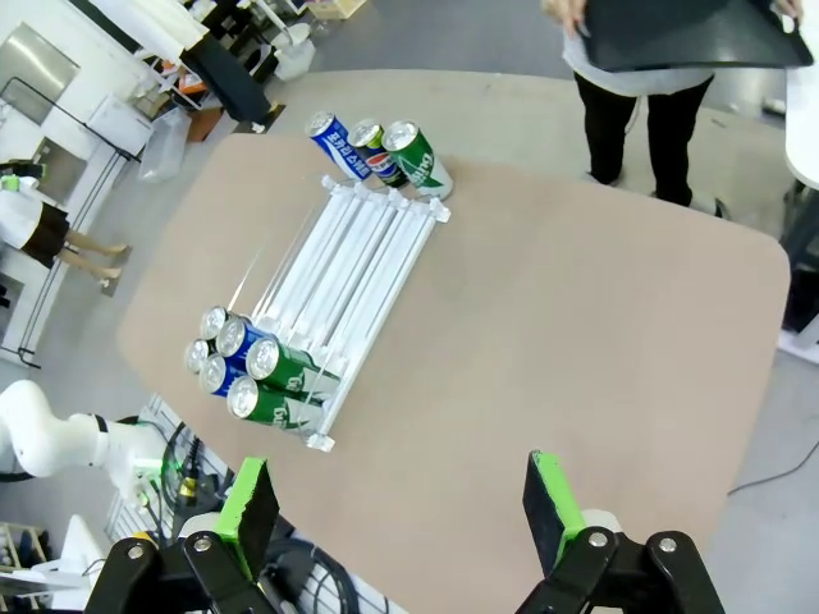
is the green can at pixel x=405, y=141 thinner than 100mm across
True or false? true
